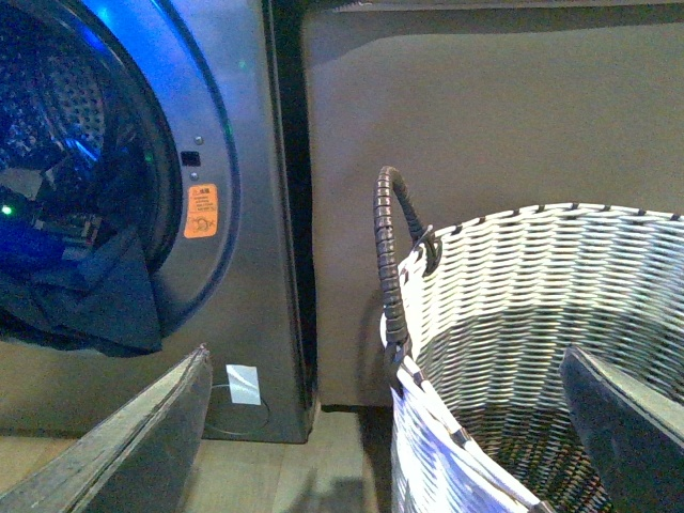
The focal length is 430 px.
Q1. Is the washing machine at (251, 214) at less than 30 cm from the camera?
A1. nope

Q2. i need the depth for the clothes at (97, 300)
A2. around 52.5 cm

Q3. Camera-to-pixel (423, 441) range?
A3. around 20.6 cm

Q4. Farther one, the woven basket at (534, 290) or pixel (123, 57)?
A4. the woven basket at (534, 290)

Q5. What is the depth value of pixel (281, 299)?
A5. around 50.4 cm

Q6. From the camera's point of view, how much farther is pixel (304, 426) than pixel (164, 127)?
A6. around 21.6 cm

